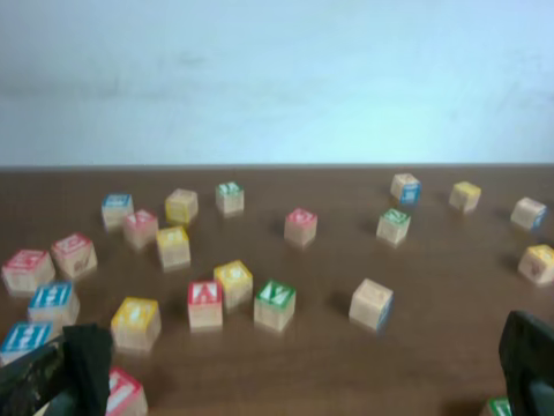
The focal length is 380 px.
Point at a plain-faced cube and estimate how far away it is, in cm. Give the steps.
Pixel: (543, 264)
Edge pixels: (530, 280), (551, 248)
Size in the image = √((551 - 530)² + (280 - 248)²) = 38 px
Physical size ≈ 4.5 cm
Distance from the camera = focal length · physical size / size in the image = 380 · 4.5 / 38 = 45.0 cm
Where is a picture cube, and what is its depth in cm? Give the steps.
Pixel: (276, 296)
Edge pixels: (266, 329), (281, 285)
Size in the image = √((281 - 266)² + (329 - 285)²) = 46 px
Physical size ≈ 4.4 cm
Distance from the camera = focal length · physical size / size in the image = 380 · 4.4 / 46 = 36.3 cm
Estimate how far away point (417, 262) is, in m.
0.459
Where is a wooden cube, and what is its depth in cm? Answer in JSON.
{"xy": [28, 270], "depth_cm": 36.0}
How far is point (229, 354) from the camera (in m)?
0.332
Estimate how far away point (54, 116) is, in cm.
56.3
